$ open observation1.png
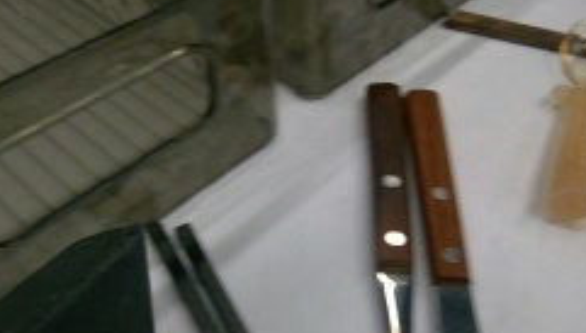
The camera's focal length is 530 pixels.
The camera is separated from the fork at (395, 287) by 17.2 centimetres.
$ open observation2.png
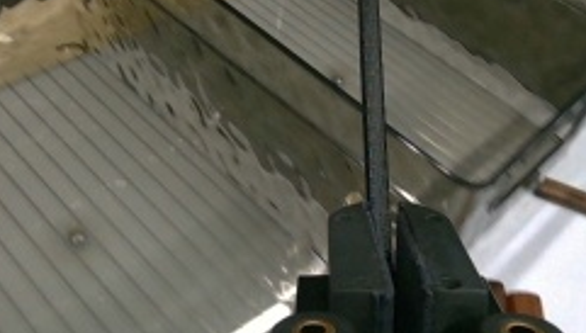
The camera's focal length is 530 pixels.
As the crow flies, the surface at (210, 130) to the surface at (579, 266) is 19.8 centimetres.
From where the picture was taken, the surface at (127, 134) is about 28.7 centimetres away.
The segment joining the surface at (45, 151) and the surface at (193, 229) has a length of 8.9 centimetres.
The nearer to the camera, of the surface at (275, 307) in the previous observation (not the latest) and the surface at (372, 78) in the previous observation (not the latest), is the surface at (275, 307) in the previous observation (not the latest).
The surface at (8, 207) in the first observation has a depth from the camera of 20.0 centimetres.
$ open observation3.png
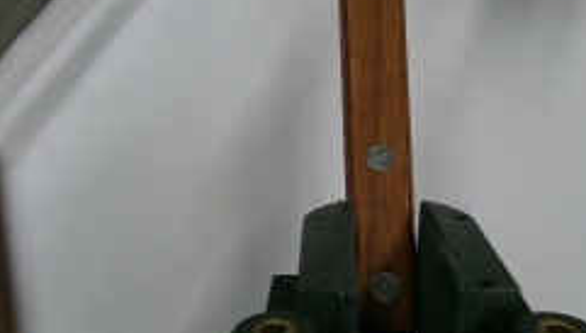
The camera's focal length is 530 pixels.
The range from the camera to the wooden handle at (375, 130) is 9.8 centimetres.
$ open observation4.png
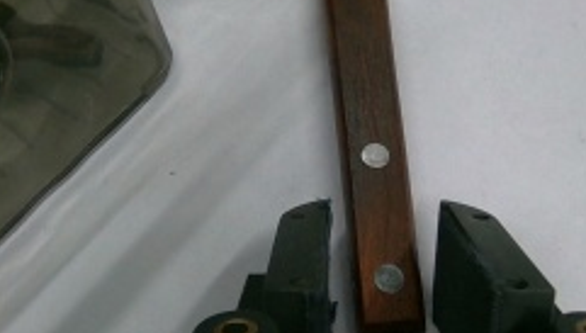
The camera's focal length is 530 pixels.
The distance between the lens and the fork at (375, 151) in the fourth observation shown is 11.2 centimetres.
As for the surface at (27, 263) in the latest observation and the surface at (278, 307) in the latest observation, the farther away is the surface at (27, 263) in the latest observation.
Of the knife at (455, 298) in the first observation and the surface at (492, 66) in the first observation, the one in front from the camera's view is the knife at (455, 298) in the first observation.
